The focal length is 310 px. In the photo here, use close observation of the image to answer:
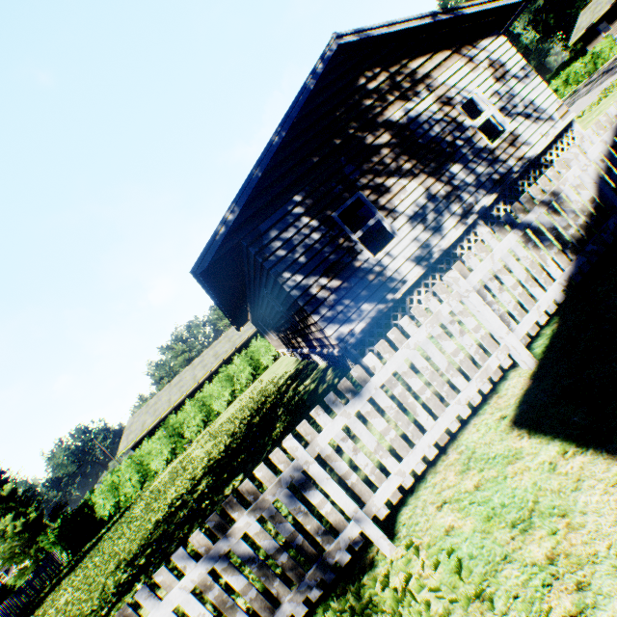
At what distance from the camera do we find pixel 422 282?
7852 millimetres

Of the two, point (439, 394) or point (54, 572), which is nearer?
point (439, 394)

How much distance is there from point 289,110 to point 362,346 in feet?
18.8

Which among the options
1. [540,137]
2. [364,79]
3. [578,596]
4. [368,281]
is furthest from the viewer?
[540,137]

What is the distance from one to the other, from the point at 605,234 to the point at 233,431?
14573 millimetres

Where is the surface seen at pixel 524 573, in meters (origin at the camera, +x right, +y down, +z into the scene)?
(1.42, 1.74, 2.03)

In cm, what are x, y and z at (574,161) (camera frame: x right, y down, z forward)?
(339, -188, 394)

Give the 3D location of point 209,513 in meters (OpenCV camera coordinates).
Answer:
(-2.52, 5.22, 7.87)

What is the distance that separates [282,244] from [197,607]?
615cm

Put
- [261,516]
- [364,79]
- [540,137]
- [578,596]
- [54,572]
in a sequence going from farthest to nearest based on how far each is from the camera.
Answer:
[54,572] > [540,137] > [364,79] > [261,516] > [578,596]

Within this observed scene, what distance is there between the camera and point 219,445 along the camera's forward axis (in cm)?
1445

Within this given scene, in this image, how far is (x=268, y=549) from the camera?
2.82 m

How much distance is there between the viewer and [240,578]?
2.75 meters

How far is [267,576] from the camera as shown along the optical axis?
110 inches

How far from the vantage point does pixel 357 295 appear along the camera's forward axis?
7406 millimetres

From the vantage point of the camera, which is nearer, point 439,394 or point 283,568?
point 283,568

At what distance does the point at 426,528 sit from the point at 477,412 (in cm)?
139

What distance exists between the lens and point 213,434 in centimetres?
2019

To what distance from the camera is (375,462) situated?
429 centimetres

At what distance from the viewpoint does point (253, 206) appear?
7.24m

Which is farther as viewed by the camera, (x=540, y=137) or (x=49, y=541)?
(x=49, y=541)

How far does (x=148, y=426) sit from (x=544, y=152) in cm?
3180

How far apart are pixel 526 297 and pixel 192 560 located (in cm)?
439
